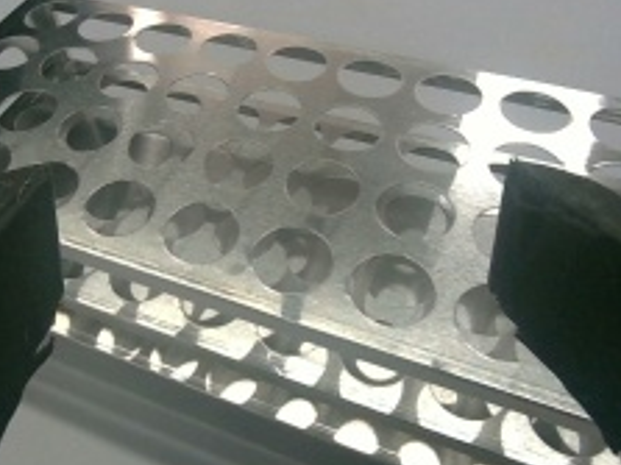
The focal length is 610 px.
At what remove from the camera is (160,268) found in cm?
13.7

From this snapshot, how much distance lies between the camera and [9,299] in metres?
0.078

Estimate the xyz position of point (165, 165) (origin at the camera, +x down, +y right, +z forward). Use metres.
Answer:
(-0.018, -0.039, 0.156)

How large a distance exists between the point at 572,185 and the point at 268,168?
8.1cm

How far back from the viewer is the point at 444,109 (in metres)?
0.178

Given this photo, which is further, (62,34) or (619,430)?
(62,34)

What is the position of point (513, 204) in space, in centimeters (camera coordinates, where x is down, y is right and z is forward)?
(-0.4, 3.1, 9.9)

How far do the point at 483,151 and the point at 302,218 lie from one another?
53 mm

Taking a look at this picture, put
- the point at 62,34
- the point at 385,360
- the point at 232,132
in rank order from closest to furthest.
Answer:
the point at 385,360 < the point at 232,132 < the point at 62,34

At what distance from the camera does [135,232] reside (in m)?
0.144

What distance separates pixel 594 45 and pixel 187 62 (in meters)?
0.223

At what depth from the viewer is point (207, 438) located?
18.7 centimetres

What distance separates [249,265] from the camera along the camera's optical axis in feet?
0.456

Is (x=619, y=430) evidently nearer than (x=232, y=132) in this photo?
Yes

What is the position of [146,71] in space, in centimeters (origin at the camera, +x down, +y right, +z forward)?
(-5.0, -5.1, 18.1)

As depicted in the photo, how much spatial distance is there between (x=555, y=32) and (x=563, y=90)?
6.48 inches

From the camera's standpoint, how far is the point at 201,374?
16.9 cm

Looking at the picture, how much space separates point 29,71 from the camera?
180 millimetres

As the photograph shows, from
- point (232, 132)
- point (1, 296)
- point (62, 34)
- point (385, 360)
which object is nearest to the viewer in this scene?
point (1, 296)

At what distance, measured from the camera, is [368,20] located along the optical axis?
1.073 ft

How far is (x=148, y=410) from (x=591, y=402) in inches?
5.57

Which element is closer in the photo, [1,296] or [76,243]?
[1,296]

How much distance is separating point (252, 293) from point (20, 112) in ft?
0.315
